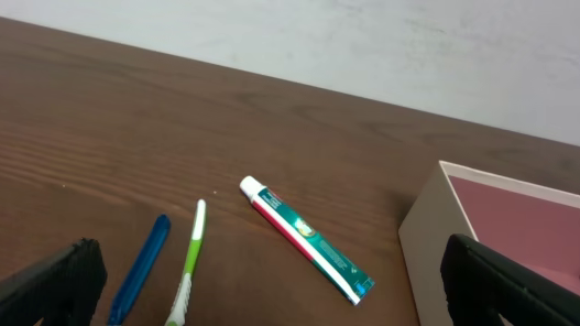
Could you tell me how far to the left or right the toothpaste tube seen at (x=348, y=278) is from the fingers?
6.7 centimeters to the right

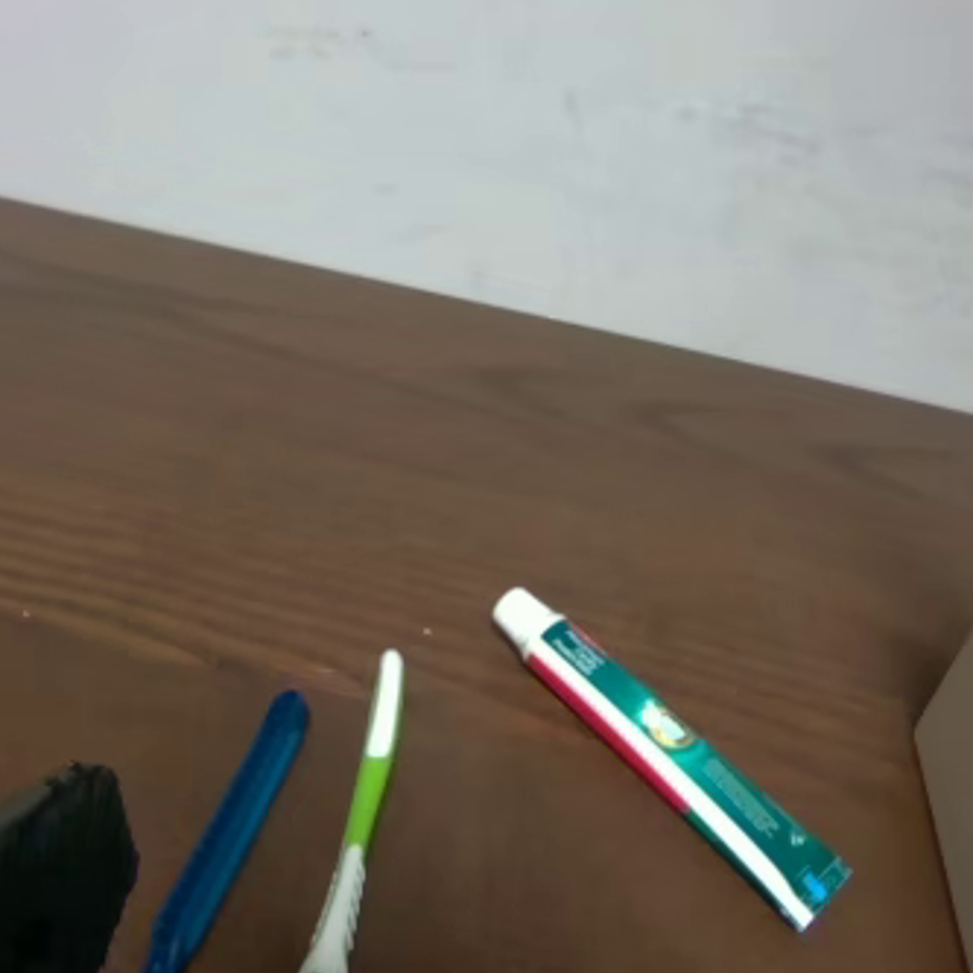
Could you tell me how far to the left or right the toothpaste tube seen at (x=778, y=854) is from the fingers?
6.7 centimeters to the right

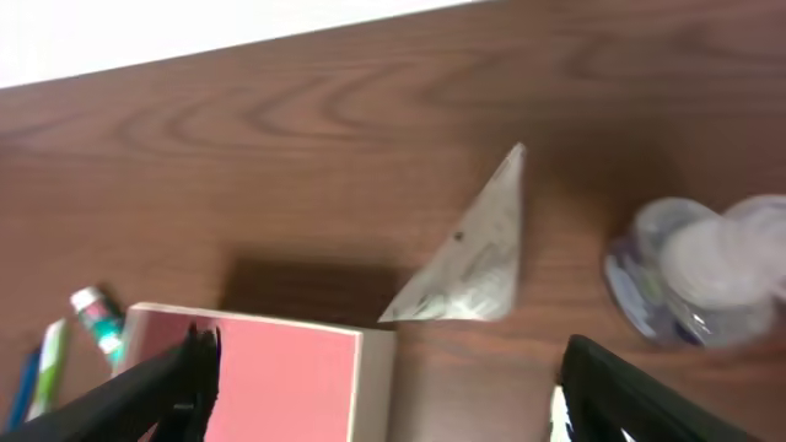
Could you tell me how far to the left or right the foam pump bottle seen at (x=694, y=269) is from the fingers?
13.9 centimeters to the right

